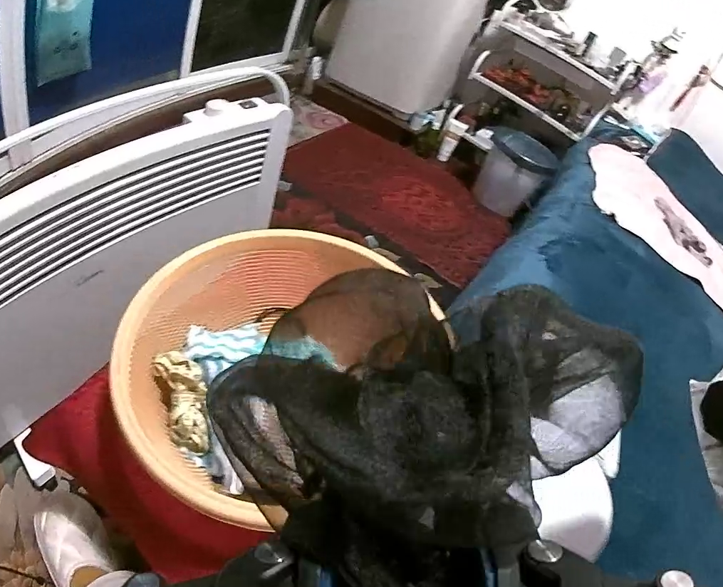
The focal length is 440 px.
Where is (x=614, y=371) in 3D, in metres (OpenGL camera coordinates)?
(0.056, -0.016, -0.084)

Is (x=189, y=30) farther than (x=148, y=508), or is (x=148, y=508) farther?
(x=189, y=30)

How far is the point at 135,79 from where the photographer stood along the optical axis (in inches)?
45.58

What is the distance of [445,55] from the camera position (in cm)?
146.6

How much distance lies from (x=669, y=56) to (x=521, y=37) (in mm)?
588

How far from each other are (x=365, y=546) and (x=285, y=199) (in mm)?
1274

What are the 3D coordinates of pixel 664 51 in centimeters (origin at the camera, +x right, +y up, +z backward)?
(108.1, 98.2, -117.6)

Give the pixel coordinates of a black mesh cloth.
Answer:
(417, 425)

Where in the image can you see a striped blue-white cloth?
[218, 340]

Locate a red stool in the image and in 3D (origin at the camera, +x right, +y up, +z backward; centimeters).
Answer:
[132, 491], at (-20.1, -15.7, -30.9)

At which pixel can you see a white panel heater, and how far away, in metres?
[75,268], 0.524 metres

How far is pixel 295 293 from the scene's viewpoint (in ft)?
1.42

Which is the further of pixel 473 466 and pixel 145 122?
pixel 145 122

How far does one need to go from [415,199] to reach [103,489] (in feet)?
4.32

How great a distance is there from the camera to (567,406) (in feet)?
0.26

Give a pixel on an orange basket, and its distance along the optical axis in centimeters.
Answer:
[161,311], 34.2 centimeters

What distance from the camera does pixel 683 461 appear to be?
423 millimetres

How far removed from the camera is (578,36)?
136.8 centimetres

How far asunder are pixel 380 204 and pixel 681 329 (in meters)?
0.97

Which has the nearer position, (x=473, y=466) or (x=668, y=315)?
(x=473, y=466)

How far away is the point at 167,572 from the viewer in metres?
0.28

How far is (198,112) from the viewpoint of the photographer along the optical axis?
59.9 cm
